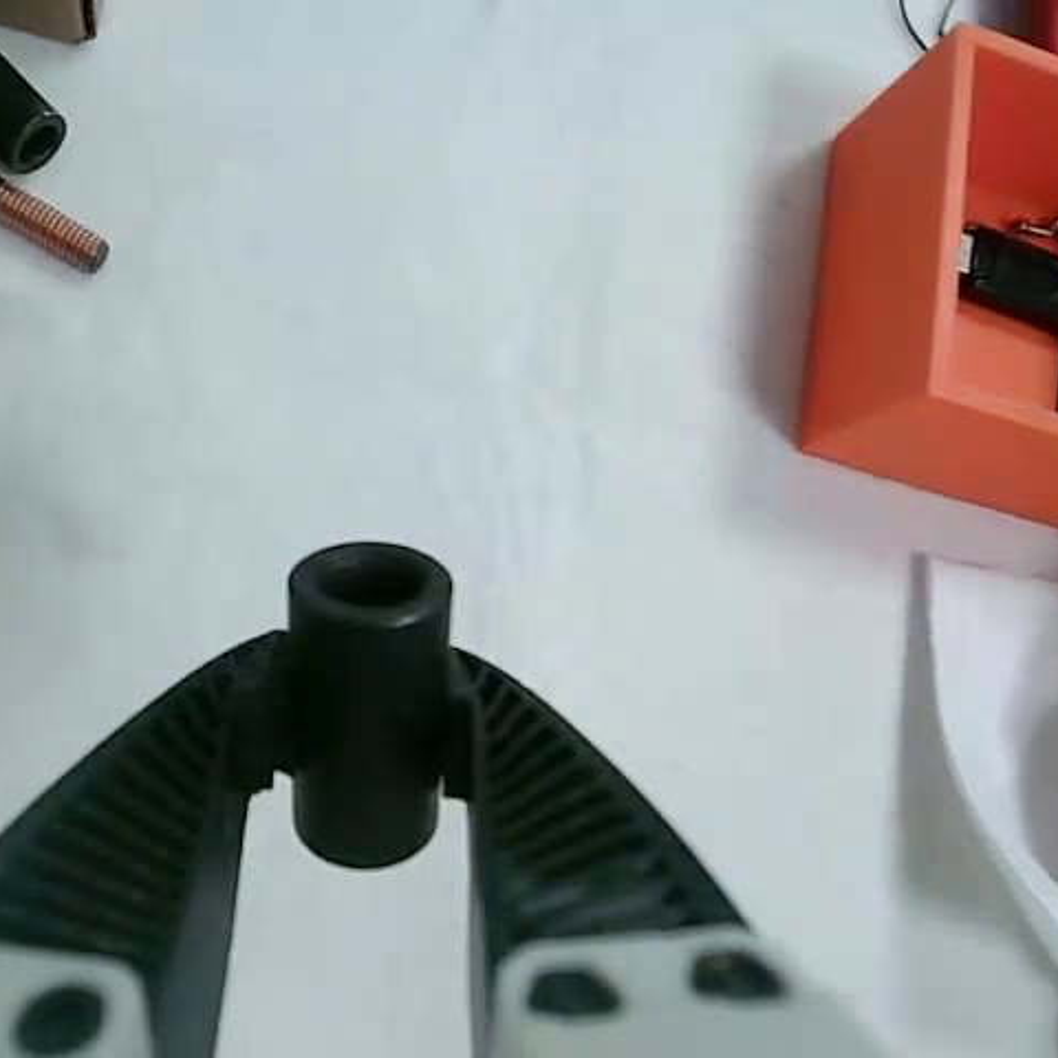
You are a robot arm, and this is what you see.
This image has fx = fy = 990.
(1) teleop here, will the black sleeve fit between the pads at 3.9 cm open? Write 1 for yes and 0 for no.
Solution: 1
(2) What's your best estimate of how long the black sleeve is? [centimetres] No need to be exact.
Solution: 4
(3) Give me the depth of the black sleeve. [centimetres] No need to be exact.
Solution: 12
